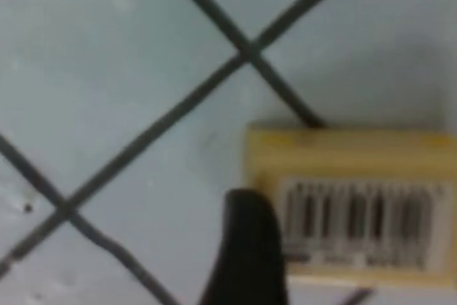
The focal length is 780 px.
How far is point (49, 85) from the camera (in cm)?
13.5
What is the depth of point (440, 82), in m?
0.139
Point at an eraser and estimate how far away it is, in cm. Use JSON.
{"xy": [359, 222], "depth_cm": 12.9}
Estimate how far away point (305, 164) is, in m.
0.128
